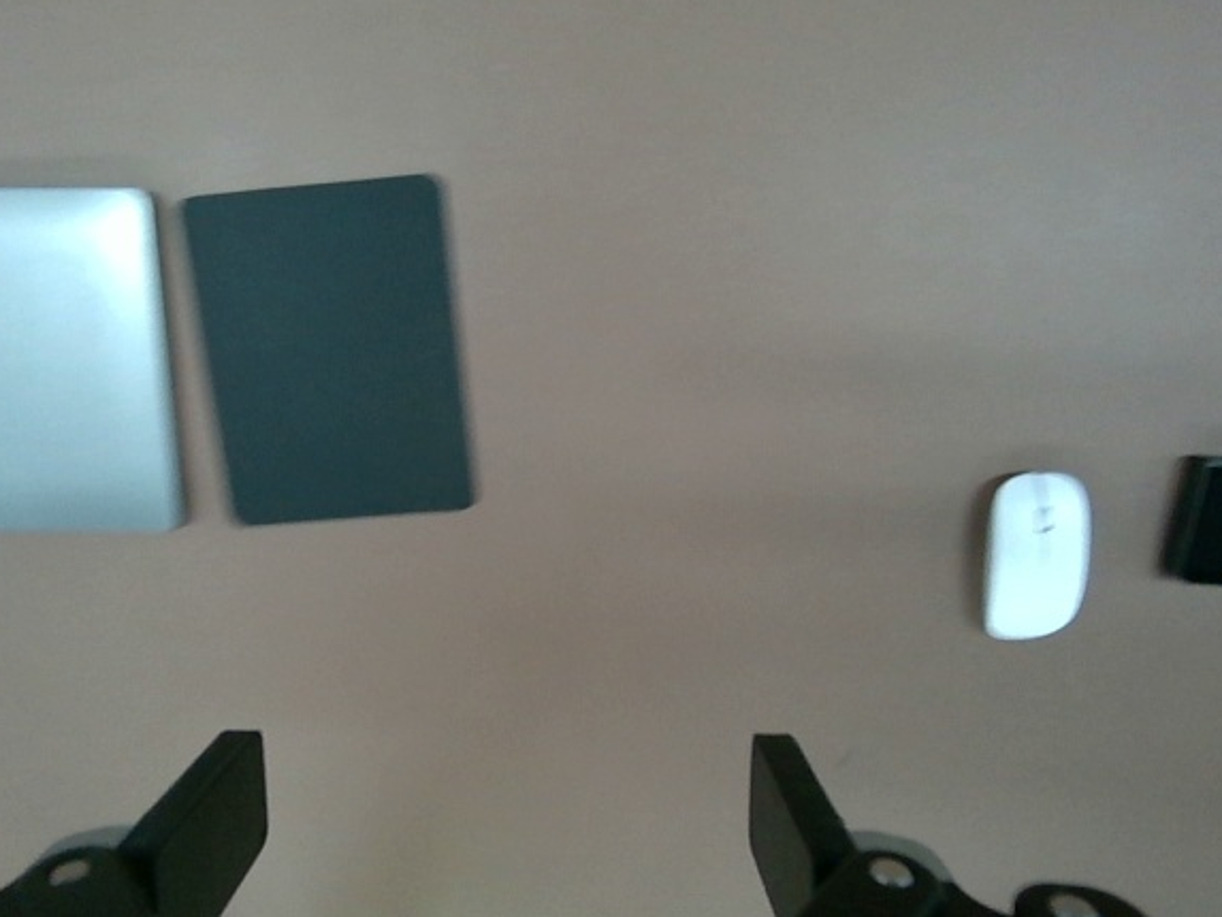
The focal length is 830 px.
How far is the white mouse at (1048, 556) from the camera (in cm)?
51.5
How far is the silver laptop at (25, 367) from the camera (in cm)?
51.8
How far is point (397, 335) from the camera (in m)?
0.511
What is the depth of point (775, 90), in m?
0.480
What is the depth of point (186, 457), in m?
0.530
